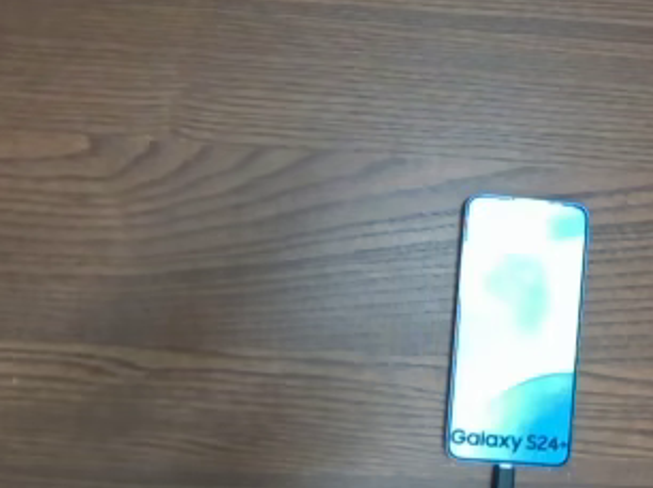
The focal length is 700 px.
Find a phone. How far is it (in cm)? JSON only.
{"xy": [521, 250], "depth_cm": 41.3}
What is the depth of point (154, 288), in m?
0.41
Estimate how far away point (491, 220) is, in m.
0.41
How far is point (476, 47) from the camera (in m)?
0.42
